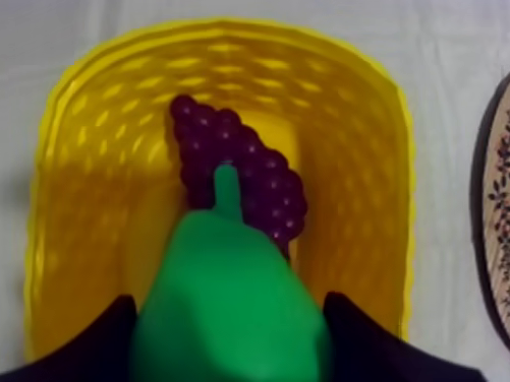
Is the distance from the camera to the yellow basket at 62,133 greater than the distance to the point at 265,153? no
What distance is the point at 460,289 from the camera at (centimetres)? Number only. 28.1
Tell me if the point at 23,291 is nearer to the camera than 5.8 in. no
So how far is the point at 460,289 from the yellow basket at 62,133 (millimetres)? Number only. 304
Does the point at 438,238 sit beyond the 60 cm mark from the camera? no
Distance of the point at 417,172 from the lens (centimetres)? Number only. 28.8
